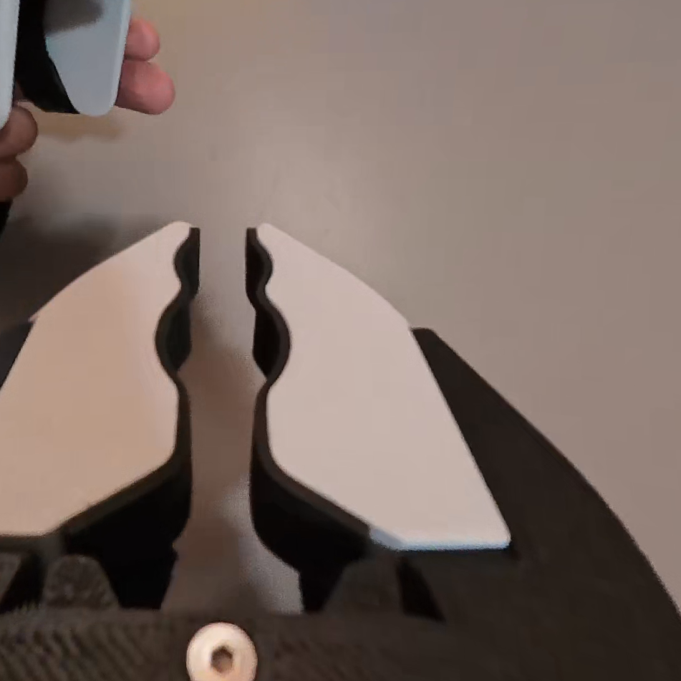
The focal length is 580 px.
(1) whats closer to the camera the desk seen at (543, 96) or pixel (2, 153)
Solution: The nearer one is pixel (2, 153).
(2) Which is nearer to us in this shot, pixel (383, 217) or pixel (167, 387)?
Solution: It's pixel (167, 387).
(3) What distance separates pixel (321, 342) from the camera? (in centimeters)
Solution: Close to 9.5 cm.
(4) i need the depth for pixel (445, 29)
(in centimeters)
Solution: The depth is 29.6 cm.
